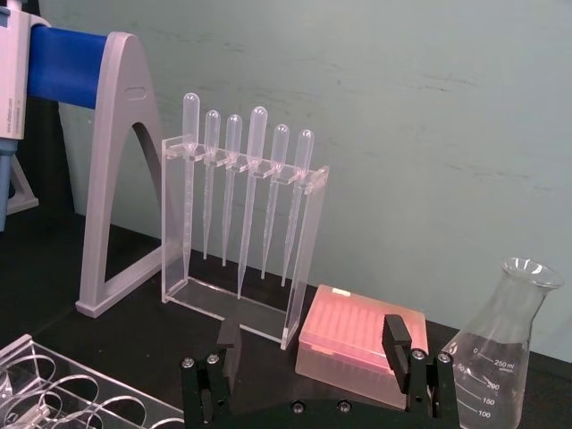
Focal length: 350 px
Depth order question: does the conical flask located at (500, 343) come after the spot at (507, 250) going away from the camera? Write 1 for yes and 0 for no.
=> 0
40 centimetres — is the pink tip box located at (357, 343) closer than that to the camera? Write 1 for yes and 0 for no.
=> 1
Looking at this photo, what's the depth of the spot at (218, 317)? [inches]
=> about 15.4 inches
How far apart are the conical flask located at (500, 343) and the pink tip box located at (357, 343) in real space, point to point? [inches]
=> about 4.5 inches
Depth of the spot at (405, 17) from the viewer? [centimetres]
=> about 56.8 centimetres
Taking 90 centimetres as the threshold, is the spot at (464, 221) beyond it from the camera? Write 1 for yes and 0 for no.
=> 0
